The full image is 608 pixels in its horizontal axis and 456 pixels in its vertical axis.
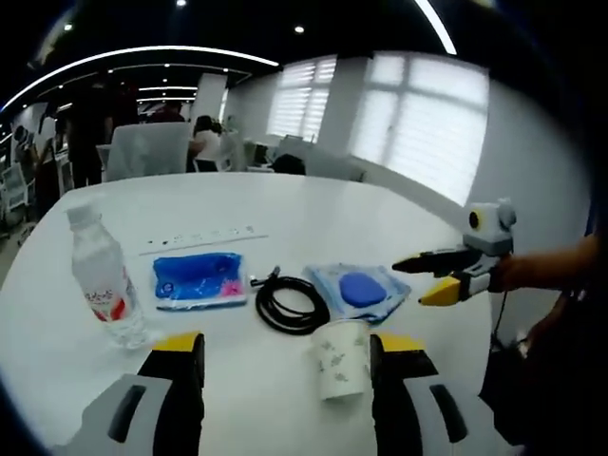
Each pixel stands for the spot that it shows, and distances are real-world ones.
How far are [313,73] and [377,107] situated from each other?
173.0 cm

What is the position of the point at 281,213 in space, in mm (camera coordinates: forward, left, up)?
(548, 45, 71)

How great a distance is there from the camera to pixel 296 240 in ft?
1.447

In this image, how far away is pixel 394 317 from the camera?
0.951 ft

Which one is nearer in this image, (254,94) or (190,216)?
(190,216)

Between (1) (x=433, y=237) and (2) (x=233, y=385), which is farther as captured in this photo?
(1) (x=433, y=237)

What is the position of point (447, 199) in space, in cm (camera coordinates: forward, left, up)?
(163.4, -154.8, 41.8)

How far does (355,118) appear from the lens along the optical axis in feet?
8.023

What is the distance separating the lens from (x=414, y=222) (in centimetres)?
75.7

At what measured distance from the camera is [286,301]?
290 mm

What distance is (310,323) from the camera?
25.9 cm

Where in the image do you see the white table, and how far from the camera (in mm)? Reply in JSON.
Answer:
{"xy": [314, 223], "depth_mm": 530}

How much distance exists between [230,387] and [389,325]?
0.801 feet

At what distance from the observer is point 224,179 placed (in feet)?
2.479

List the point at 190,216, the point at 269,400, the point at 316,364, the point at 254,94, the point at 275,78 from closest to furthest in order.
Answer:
the point at 269,400, the point at 316,364, the point at 190,216, the point at 275,78, the point at 254,94

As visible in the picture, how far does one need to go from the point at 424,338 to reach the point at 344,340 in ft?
0.588

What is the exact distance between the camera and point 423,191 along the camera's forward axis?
186.3cm

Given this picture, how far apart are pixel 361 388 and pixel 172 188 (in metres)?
0.746
